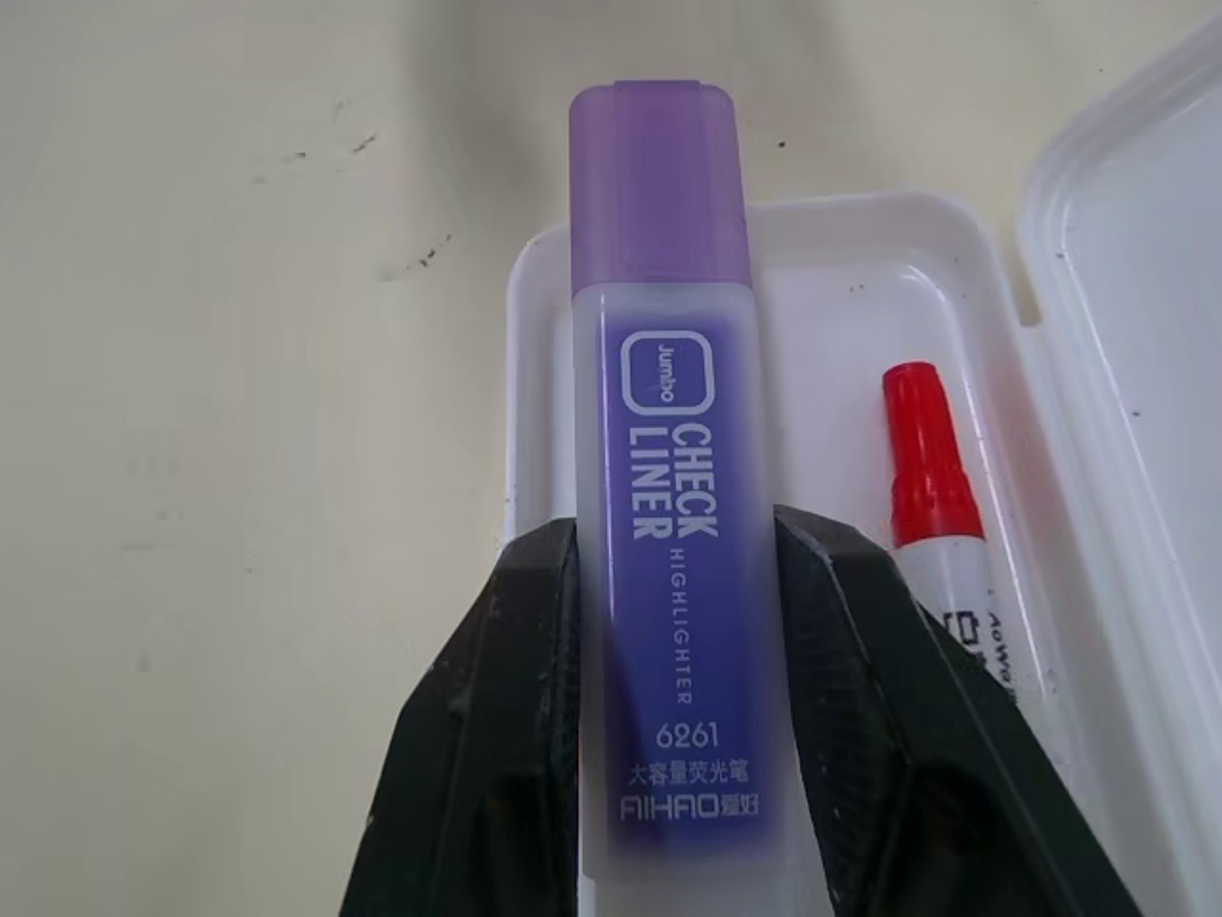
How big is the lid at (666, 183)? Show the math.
Physical size ≈ 2.3 cm
Edges: (572, 189), (740, 180)
Size in pixels = √((740 - 572)² + (189 - 180)²) = 168 px
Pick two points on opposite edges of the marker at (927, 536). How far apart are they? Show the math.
Physical size ≈ 1.4 cm
Edges: (895, 544), (980, 525)
Size in pixels = √((980 - 895)² + (544 - 525)²) = 87 px
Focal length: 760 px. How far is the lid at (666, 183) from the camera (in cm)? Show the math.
Distance = focal length × physical size / size in pixels = 760 × 2.3 / 168 = 10.4 cm
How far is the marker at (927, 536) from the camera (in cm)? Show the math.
Distance = focal length × physical size / size in pixels = 760 × 1.4 / 87 = 12.2 cm
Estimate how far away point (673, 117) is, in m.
0.10
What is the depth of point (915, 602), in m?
0.07
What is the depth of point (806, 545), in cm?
8.2
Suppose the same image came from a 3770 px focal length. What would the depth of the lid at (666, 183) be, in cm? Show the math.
Distance = focal length × physical size / size in pixels = 3770 × 2.3 / 168 = 51.6 cm
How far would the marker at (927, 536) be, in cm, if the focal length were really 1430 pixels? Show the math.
Distance = focal length × physical size / size in pixels = 1430 × 1.4 / 87 = 23.0 cm
